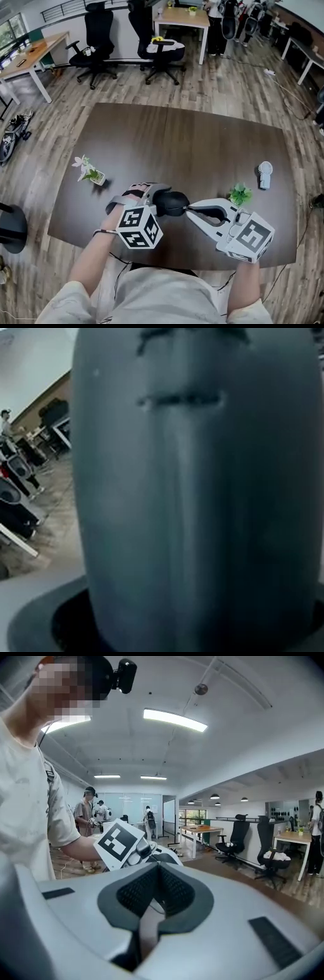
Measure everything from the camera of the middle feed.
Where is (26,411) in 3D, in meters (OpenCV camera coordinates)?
(-3.526, -1.886, 4.767)

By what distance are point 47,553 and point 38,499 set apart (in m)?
1.781

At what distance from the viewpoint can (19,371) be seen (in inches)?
150.20

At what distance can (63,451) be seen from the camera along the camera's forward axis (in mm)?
5099

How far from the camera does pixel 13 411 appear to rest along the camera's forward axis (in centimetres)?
480.6

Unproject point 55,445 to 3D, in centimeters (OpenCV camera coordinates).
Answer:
(-278.0, -105.6, 514.2)

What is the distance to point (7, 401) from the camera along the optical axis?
4.546 m

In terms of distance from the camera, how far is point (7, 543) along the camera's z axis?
2.921 meters

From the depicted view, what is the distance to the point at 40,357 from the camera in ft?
11.287

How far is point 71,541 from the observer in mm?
594

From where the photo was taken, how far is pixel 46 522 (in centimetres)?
269.7

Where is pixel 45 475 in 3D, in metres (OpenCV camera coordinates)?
(-2.595, -0.257, 4.466)

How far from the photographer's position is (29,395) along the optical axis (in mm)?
4279
